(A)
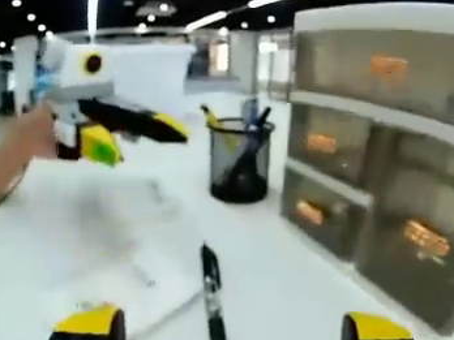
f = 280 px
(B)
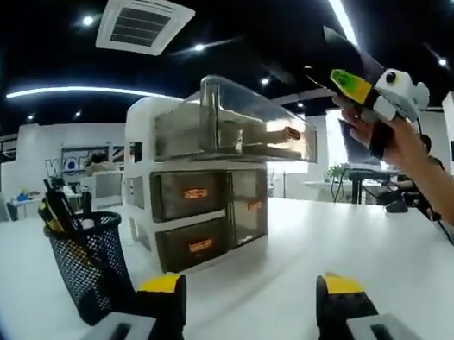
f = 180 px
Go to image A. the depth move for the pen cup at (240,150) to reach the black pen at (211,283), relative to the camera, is closer
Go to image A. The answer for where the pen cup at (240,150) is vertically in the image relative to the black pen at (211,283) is up.
